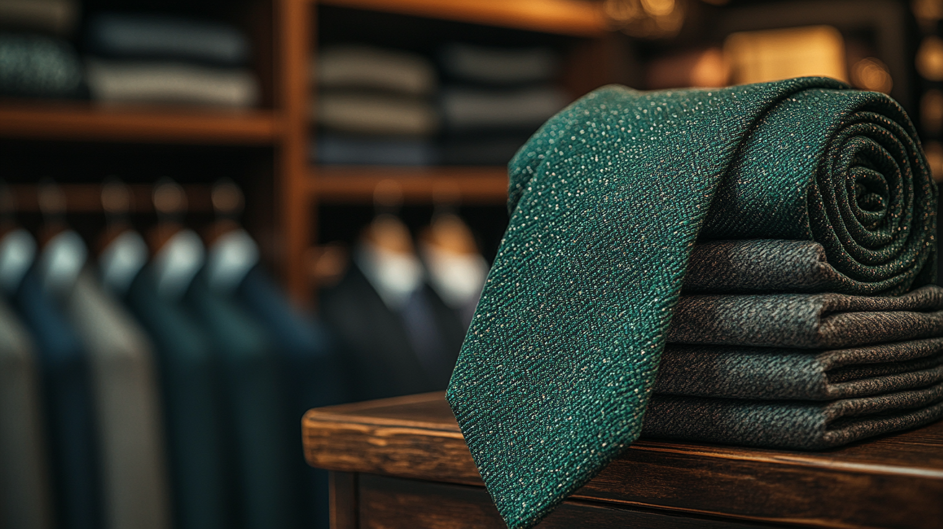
- Depth of point <615, 163> from the viewer in metres?
- 1.37 m
- Point <343, 229> or point <921, 341>: which one is nearer the camera?
- point <921, 341>
- Distance of point <409, 112> from the lens in metres?
- 2.82 m
- How far is the white folded cloth near <171, 83> from where the picture was taken in metres?
- 2.49 m
- Please give distance of the white folded cloth near <171, 83> from point <615, 163>. I need it in metres.
- 1.35 m
- How far is point <921, 341> located from point <409, 112> in metres?
- 1.59 m
